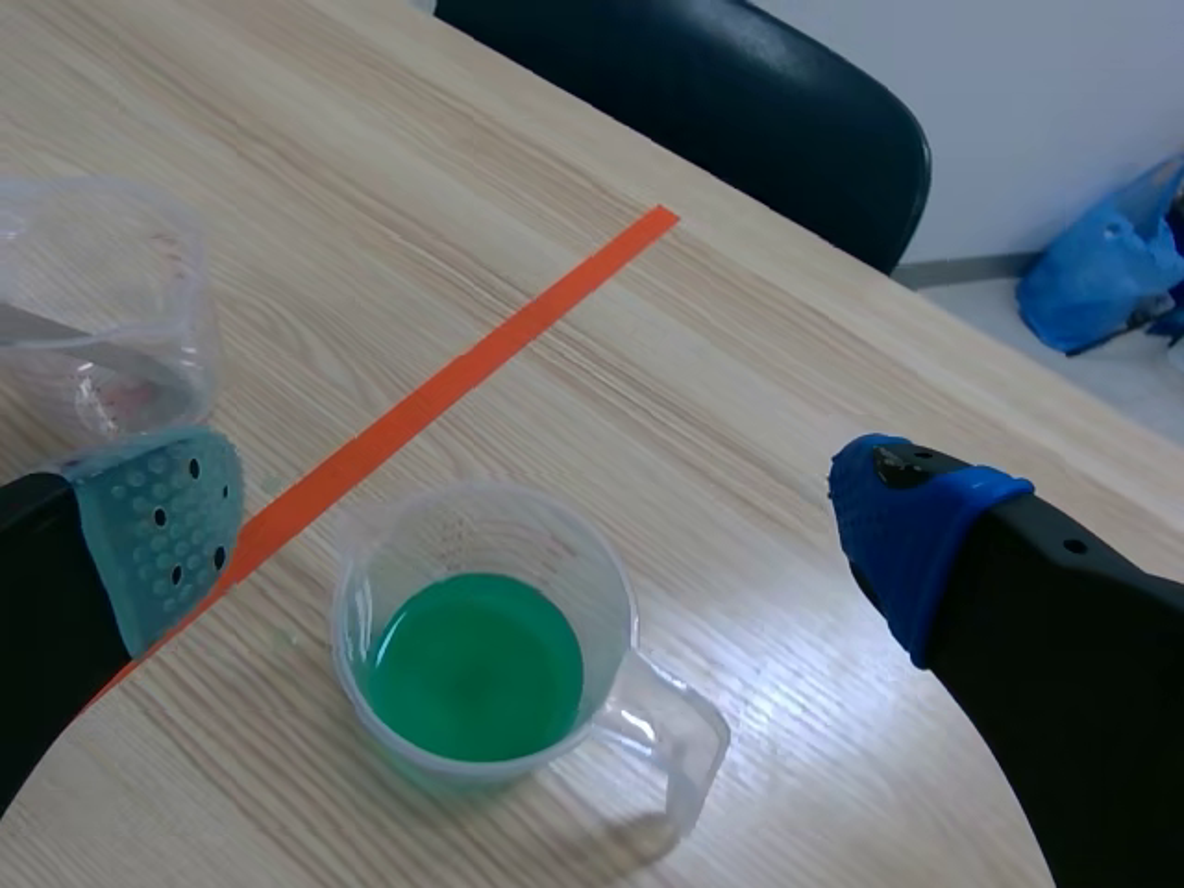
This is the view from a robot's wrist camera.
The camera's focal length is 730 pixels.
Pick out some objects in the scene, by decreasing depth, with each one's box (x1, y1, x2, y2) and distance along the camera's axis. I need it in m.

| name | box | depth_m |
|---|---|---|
| blue plastic bag | [1018, 155, 1184, 352] | 1.546 |
| black chair | [437, 0, 931, 272] | 0.539 |
| clear plastic measuring cup | [0, 178, 218, 444] | 0.355 |
| orange tape strip | [89, 207, 679, 705] | 0.313 |
| clear plastic measuring cup | [333, 485, 731, 836] | 0.245 |

